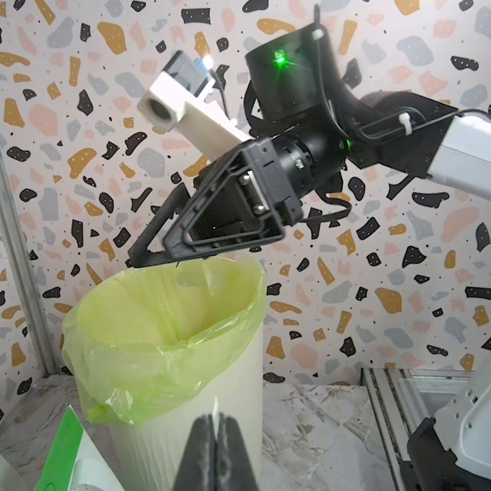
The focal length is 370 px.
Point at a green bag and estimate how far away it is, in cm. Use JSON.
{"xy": [165, 325], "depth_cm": 65.4}
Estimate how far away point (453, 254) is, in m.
0.68
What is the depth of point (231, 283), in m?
0.58
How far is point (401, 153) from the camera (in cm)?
30.5
